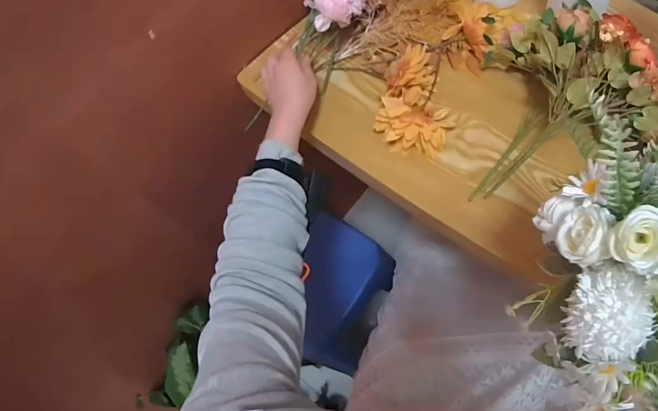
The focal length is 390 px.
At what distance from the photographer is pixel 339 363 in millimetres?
784

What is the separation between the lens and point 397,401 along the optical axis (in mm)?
495

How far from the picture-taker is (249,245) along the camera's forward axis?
406 mm

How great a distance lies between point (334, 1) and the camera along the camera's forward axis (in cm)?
51.2

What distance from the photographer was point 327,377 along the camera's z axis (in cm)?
108.6

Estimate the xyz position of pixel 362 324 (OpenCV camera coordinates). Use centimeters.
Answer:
(6.1, 25.3, 80.1)

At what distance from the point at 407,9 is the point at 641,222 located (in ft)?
1.683

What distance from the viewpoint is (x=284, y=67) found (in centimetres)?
51.9

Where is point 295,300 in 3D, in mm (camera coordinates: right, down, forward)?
(-38, 98, 400)

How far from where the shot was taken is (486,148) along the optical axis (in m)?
0.466

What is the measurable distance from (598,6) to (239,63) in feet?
1.898

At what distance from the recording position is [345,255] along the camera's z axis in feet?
2.500

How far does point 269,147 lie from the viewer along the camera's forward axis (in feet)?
1.502

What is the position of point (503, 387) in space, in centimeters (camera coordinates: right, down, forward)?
(22.4, 26.6, 46.6)
